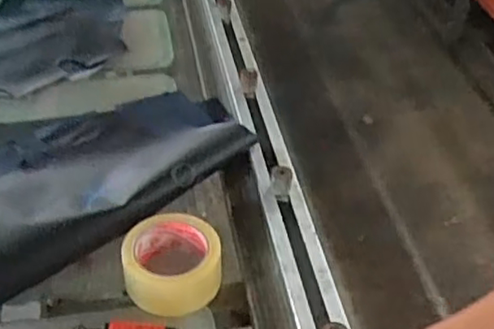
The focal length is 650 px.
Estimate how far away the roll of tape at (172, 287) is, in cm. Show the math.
Endpoints: (171, 213), (171, 317)
Real size ≈ 11.4 cm
Size in pixels = 317 - 213 = 104 px
Depth = focal length · real size / size in pixels = 650 · 11.4 / 104 = 71.2 cm
